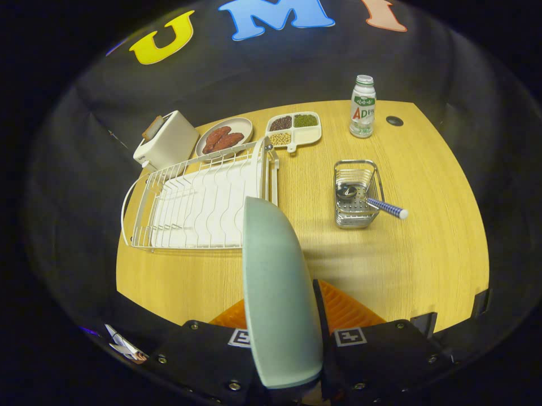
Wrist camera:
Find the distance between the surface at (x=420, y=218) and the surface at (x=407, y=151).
About 19.8cm apart.
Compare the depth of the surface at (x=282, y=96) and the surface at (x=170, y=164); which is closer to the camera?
The closer one is the surface at (x=170, y=164).
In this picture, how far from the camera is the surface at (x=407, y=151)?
Around 34.2cm.
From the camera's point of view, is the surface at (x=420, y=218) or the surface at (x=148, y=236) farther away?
The surface at (x=148, y=236) is further away.
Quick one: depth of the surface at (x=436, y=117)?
44.2cm, roughly.
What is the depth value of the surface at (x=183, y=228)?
The camera is 42.8cm from the surface at (x=183, y=228).
